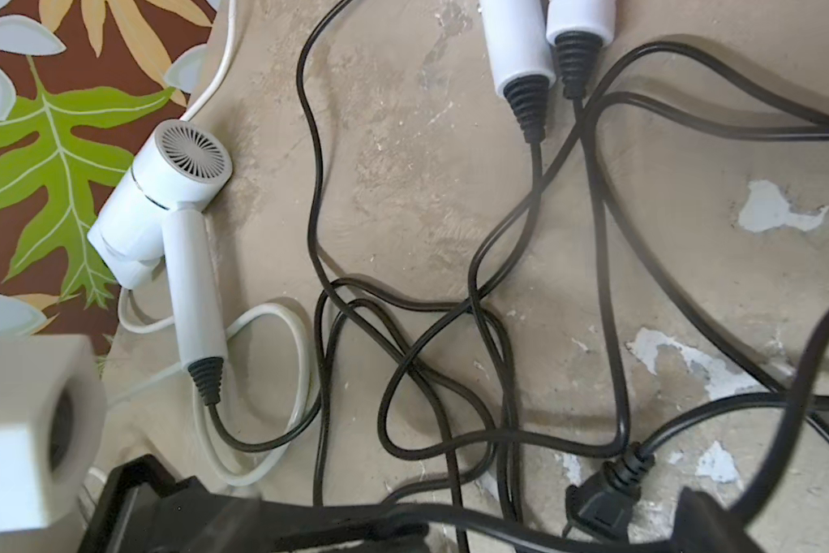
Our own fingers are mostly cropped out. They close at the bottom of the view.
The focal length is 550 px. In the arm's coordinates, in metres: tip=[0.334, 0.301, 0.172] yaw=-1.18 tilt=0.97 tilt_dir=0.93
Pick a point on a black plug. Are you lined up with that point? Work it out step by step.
Black plug: at (600, 505)
Where the gripper would land if lowered straight down: (711, 467)
Gap right in the image ≈ -0.043 m
Gap up in the image ≈ -0.016 m
Image right, in the arm's axes = (cos(yaw), sin(yaw)) = (cos(-1.18), sin(-1.18)) = (0.381, -0.925)
Image up, in the arm's axes = (-sin(yaw), cos(yaw)) = (0.925, 0.381)
Move = gap right * image right + gap up * image up = -0.043 * (0.381, -0.925) + (-0.016) * (0.925, 0.381) = (-0.031, 0.034) m
New position = tip + move = (0.334, 0.301) + (-0.031, 0.034) = (0.303, 0.335) m
Length of the move = sqrt((-0.031)^2 + 0.034^2) = 0.046 m
Lined up (within 0.02 m)? 0.046 >= 0.02, so no
